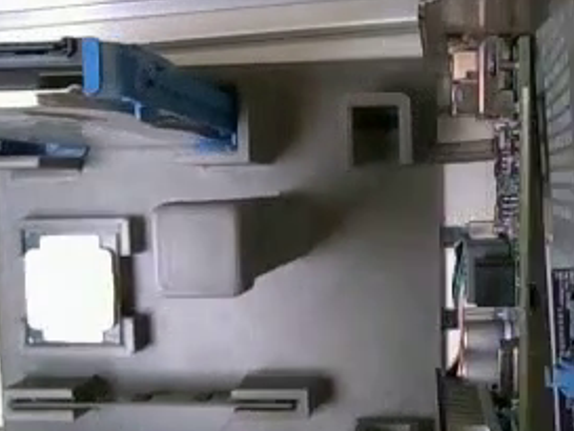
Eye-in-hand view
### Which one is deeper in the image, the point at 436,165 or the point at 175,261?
The point at 436,165

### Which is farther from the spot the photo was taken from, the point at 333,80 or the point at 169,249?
The point at 333,80

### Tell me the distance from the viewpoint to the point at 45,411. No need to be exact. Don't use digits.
Forty centimetres

